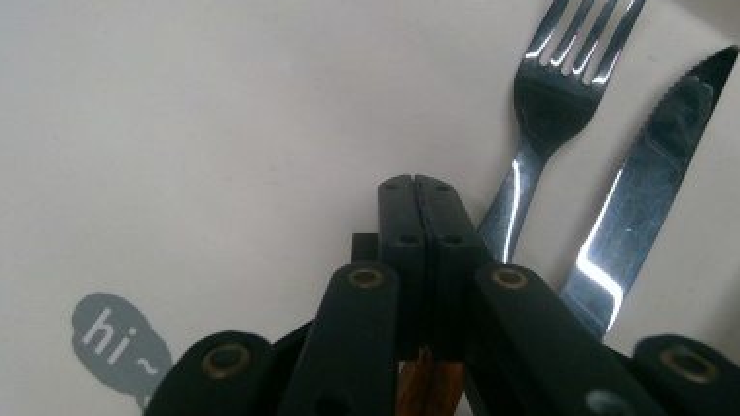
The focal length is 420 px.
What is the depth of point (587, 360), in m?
0.05
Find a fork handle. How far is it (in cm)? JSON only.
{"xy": [499, 230], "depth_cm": 10.9}
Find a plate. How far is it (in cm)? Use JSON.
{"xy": [205, 102], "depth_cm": 12.1}
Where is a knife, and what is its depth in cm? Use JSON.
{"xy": [612, 253], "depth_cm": 10.6}
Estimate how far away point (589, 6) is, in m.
0.12
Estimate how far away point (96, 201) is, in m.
0.12
